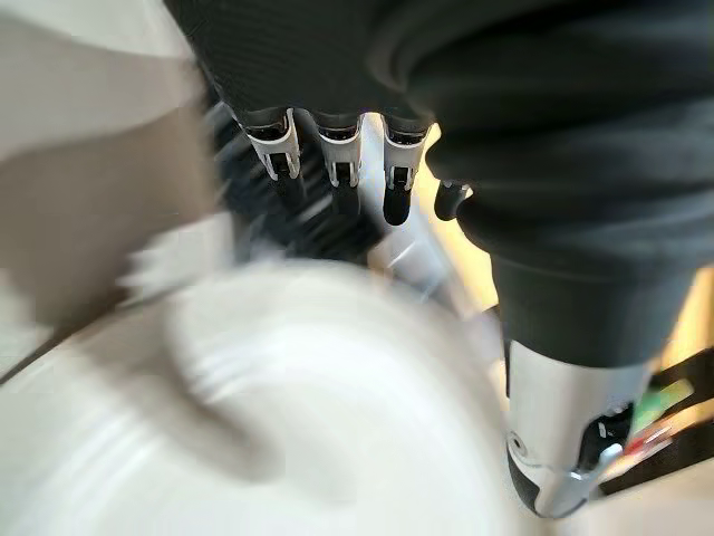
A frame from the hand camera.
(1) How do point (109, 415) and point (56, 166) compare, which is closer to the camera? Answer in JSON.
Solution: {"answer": "point (56, 166)"}
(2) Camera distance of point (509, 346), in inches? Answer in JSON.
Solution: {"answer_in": 3.1}
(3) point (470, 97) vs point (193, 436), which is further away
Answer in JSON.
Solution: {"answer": "point (193, 436)"}
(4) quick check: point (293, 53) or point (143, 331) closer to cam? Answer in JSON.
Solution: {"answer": "point (293, 53)"}
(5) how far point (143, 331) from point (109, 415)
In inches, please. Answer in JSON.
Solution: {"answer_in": 1.8}
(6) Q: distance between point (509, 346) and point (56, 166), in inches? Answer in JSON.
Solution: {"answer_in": 7.0}
